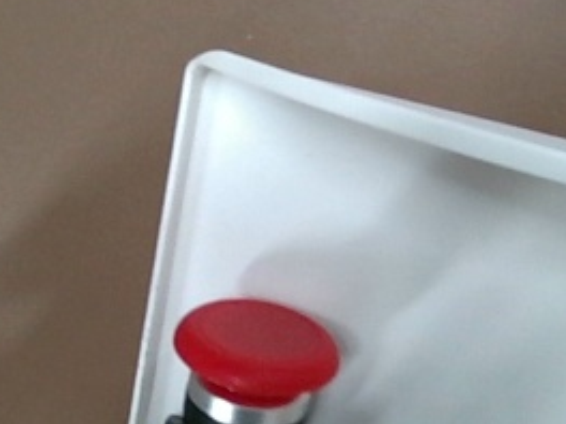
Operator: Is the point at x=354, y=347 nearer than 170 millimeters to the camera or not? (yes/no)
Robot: no
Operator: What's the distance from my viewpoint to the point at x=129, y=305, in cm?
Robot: 37.7 centimeters
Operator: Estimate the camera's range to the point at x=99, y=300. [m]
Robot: 0.380 meters
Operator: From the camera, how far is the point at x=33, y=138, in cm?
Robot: 36.7 centimeters
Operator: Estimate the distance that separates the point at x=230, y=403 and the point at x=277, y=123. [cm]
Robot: 6.9 centimeters
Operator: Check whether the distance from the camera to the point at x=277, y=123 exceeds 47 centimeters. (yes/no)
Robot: no
